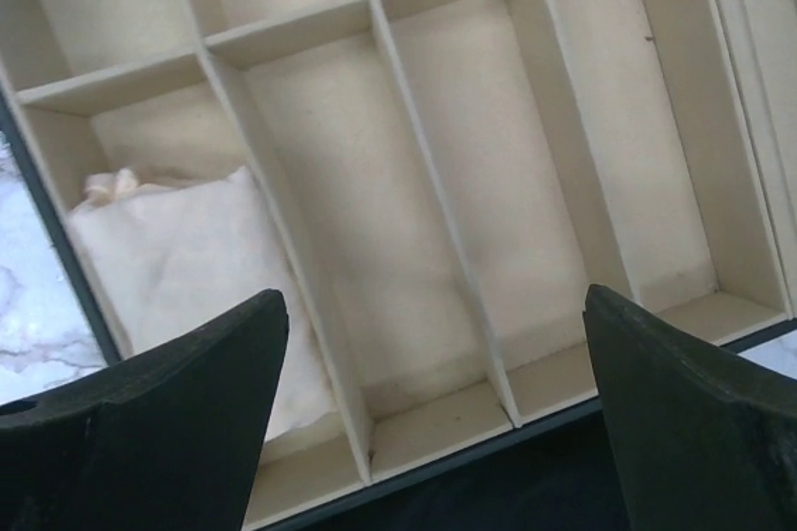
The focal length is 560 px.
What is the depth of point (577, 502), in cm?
22.2
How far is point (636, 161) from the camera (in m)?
0.249
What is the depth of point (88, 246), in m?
0.175
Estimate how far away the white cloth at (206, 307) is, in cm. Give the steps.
Physical size ≈ 5.7 cm
Opposite edges: (127, 337), (293, 275)
Size in pixels = √((293 − 127)² + (337 − 275)²) = 177 px
Distance = focal length × physical size ÷ size in pixels = 560 × 5.7 ÷ 177 = 18.0 cm
